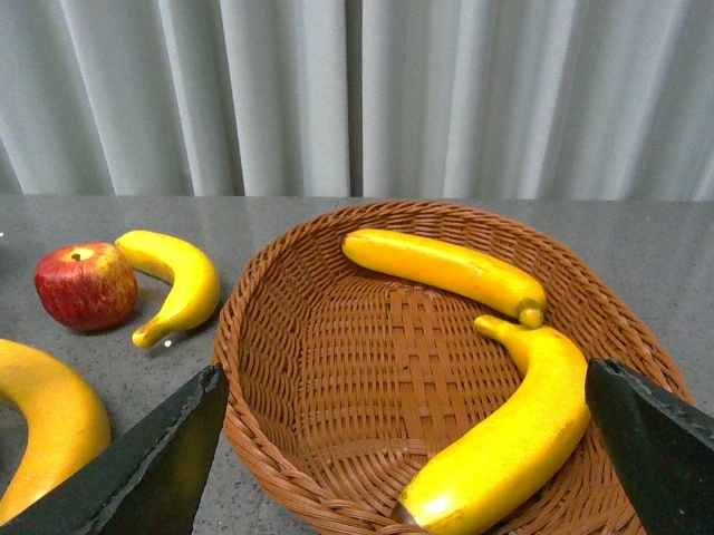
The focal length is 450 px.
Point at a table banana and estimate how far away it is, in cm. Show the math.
Position in the image: (447, 266)
Edge pixels: (350, 233), (545, 304)
Size in pixels = √((545 − 350)² + (304 − 233)²) = 208 px
Actual size ≈ 17.5 cm
Distance = focal length × actual size ÷ size in pixels = 450 × 17.5 ÷ 208 = 37.9 cm
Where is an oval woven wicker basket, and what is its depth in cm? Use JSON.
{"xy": [360, 370], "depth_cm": 31.2}
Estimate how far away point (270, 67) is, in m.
0.577
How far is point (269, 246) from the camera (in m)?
0.355
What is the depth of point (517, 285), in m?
0.329
